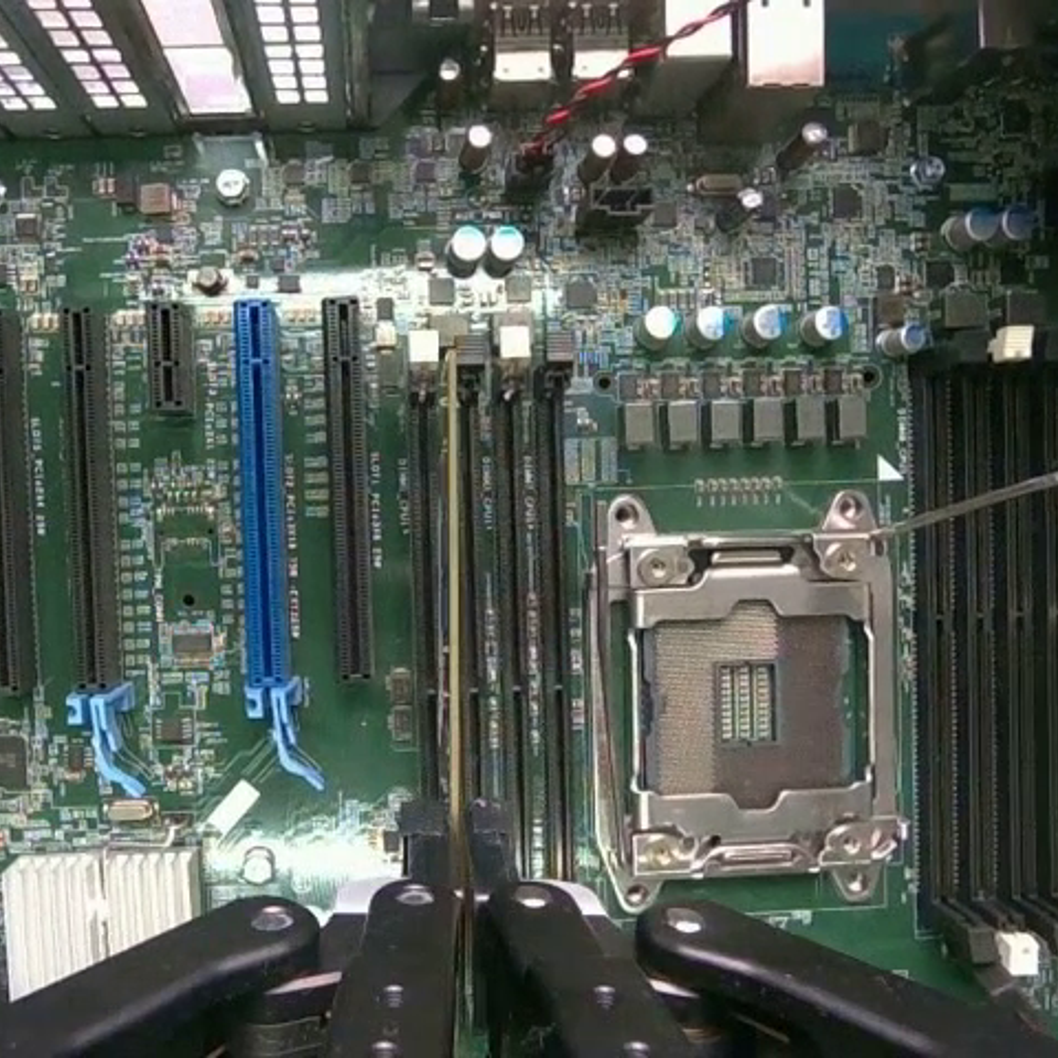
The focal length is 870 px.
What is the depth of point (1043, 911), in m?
0.207
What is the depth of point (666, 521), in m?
0.214
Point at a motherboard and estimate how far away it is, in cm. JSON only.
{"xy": [386, 472], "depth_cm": 21.2}
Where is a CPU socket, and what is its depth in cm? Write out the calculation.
Pixel: (759, 743)
Endpoints: (739, 534), (752, 873)
Size in the image = √((752 − 739)² + (873 − 534)²) = 339 px
Real size ≈ 8.3 cm
Depth = focal length × real size / size in the image = 870 × 8.3 / 339 = 21.3 cm
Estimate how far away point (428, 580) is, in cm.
21.1
